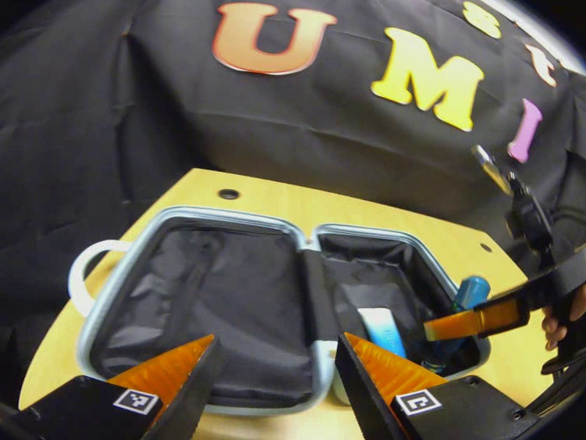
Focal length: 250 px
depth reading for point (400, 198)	735 millimetres.
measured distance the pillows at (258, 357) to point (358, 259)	Not in frame.
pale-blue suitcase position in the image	(178, 214)
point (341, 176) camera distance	694 millimetres.
